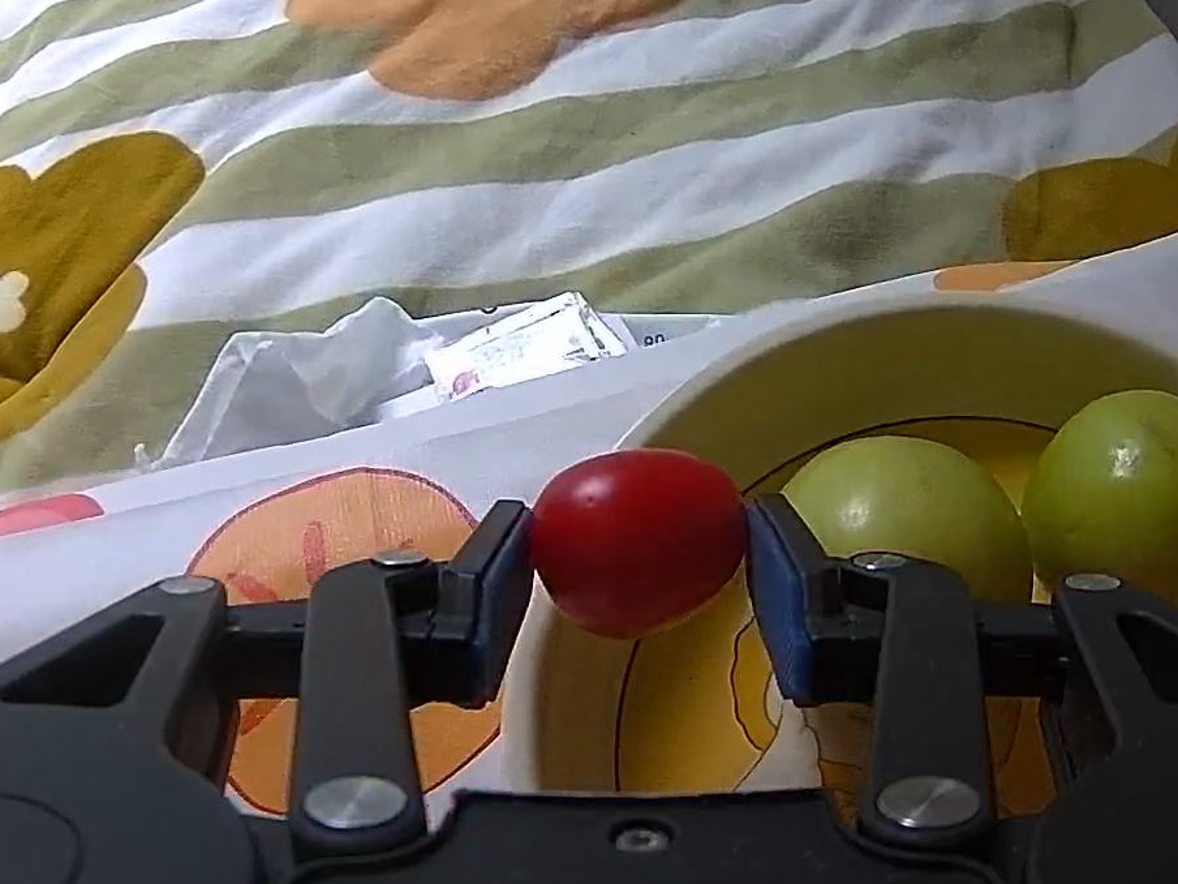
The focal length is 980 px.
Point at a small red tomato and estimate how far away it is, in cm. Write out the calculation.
Position in the image: (640, 537)
Edge pixels: (612, 454), (669, 625)
Span in the image = sqrt((669 - 612)^2 + (625 - 454)^2) = 180 px
Physical span: about 2.7 cm
Distance = focal length * physical span / span in the image = 980 * 2.7 / 180 = 14.7 cm
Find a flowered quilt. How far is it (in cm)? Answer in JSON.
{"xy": [626, 20], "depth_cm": 67.3}
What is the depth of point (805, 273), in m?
0.51
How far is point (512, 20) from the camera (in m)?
0.66
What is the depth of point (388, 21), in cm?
65.8
